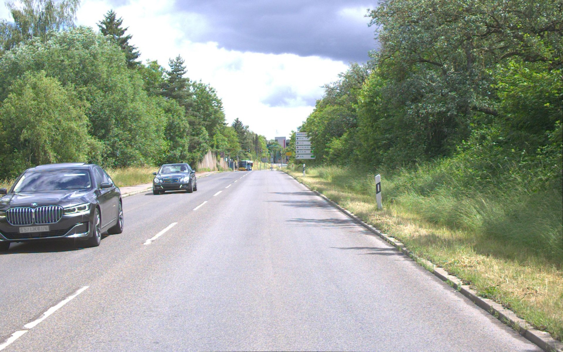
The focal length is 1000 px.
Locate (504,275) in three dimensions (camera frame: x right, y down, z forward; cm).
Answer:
(265, 121, 1185)

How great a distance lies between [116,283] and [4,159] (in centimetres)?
4329

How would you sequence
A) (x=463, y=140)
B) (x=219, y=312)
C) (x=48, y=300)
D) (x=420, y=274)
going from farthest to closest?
(x=463, y=140)
(x=420, y=274)
(x=48, y=300)
(x=219, y=312)

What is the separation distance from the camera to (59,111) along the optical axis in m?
55.8

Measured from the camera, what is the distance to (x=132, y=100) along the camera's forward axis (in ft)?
232

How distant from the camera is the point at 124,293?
37.2 feet

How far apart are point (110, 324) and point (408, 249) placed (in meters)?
8.15

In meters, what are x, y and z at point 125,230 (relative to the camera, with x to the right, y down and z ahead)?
(-3.28, 1.22, 21.34)

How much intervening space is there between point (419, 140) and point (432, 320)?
128 ft

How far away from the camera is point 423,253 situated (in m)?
15.3

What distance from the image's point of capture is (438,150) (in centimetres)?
4810

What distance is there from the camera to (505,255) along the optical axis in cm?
1528

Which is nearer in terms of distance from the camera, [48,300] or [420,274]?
[48,300]

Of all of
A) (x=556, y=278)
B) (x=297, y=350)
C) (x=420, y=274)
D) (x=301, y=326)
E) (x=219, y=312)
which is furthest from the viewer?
(x=420, y=274)

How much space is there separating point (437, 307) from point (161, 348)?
11.5 ft

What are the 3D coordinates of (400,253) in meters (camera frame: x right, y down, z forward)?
(1.98, 1.31, 16.42)

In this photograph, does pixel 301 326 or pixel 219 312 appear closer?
pixel 301 326

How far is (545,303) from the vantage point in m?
9.73

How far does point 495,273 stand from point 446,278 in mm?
959

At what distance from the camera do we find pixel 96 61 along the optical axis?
69952mm

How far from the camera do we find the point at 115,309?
398 inches

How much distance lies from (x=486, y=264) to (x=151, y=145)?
6152 centimetres
